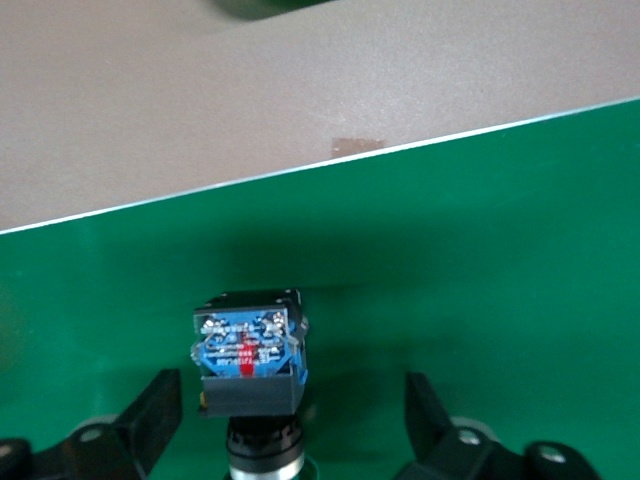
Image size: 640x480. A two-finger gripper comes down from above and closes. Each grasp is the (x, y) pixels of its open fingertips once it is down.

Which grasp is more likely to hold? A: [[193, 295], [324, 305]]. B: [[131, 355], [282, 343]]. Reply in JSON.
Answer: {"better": "A", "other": "finger_hits_object"}

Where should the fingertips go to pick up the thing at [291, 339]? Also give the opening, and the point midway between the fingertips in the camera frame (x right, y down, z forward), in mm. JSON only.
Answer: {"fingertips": [[181, 346], [334, 341]], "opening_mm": 61, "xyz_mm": [-26, 40, 150]}

